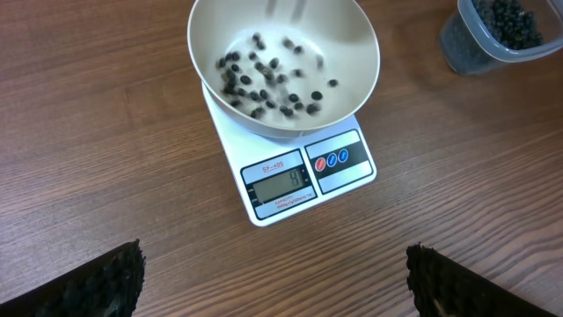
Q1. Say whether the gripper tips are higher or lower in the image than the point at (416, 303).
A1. higher

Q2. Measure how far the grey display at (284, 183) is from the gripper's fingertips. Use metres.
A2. 0.198

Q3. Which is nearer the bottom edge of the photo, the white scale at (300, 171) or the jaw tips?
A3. the jaw tips

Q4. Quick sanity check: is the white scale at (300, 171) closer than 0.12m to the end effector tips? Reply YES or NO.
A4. NO

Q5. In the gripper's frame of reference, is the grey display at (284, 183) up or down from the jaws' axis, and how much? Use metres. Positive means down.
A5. 0.079

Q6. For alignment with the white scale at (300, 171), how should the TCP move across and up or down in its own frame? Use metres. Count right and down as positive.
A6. 0.019, 0.071

